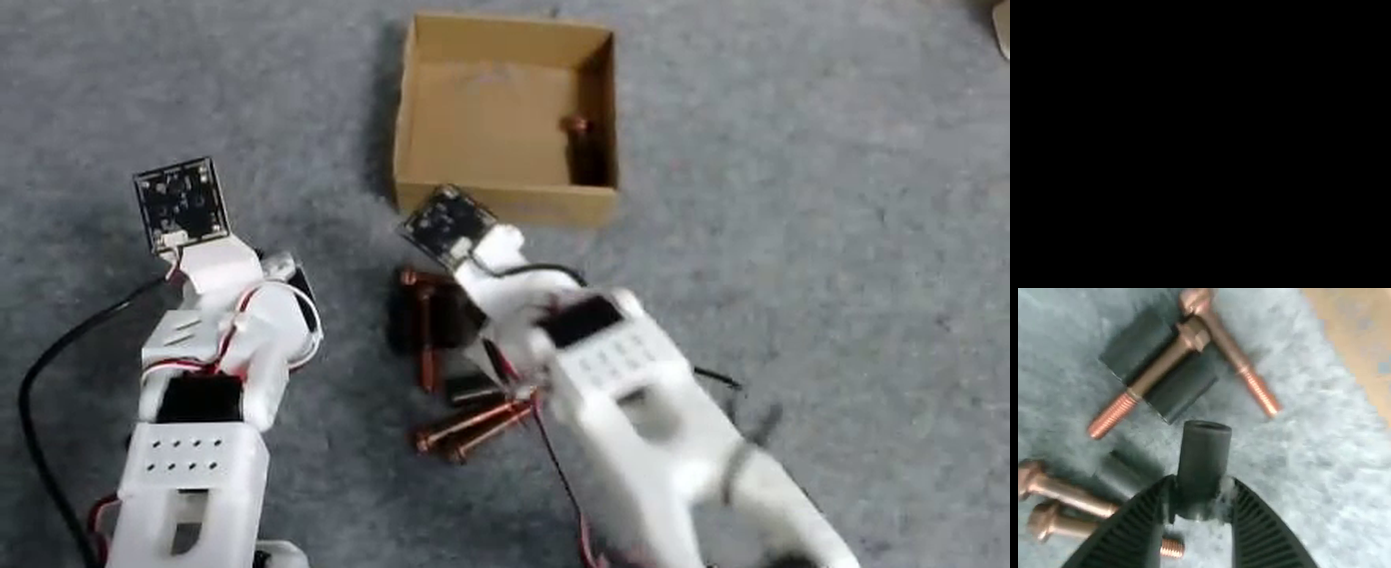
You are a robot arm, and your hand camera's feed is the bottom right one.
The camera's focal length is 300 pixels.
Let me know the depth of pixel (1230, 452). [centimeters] Roughly 15.9 centimeters from the viewpoint.
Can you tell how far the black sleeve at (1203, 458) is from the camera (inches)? Approximately 4.4 inches.
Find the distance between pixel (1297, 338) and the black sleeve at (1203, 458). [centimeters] Close to 8.8 centimeters.
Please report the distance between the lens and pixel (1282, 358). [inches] It's 6.2 inches away.
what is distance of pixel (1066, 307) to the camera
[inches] I'd say 5.8 inches.
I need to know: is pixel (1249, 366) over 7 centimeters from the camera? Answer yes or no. yes
